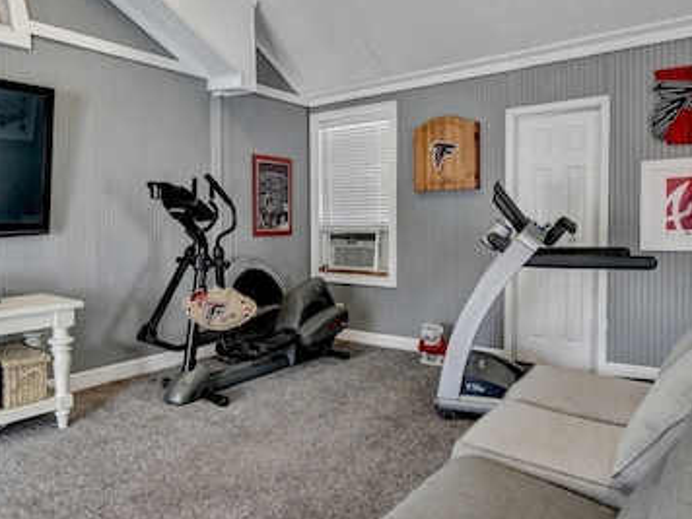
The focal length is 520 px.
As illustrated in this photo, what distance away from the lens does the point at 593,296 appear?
4.20 metres

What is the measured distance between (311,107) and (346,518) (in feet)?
13.2

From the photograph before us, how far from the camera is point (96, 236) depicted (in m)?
3.46

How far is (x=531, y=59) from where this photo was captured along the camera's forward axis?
13.7ft

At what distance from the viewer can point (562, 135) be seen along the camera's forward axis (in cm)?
421

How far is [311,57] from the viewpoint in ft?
14.9

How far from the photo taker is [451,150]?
4.51 metres

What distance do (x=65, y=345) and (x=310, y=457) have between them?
1486 mm

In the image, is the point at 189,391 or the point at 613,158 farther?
the point at 613,158

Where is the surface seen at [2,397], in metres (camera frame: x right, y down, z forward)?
(-1.84, 0.74, 2.61)

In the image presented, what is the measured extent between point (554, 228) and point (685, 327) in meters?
1.43

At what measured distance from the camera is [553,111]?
420 cm

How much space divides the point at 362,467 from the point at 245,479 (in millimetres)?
555

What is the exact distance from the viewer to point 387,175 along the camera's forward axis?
4916 mm

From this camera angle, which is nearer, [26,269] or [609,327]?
[26,269]

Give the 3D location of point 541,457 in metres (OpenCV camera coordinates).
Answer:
(0.58, 0.60, 1.78)

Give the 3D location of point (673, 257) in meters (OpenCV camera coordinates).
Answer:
(2.18, -0.05, 3.91)

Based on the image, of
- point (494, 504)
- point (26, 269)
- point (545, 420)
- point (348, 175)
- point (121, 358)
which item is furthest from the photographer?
point (348, 175)

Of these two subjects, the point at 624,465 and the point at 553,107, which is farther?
the point at 553,107

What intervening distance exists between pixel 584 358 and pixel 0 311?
13.0 feet

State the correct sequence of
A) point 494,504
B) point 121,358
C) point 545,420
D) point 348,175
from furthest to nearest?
point 348,175 → point 121,358 → point 545,420 → point 494,504

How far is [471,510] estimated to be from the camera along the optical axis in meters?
1.47

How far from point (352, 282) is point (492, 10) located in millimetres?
2675
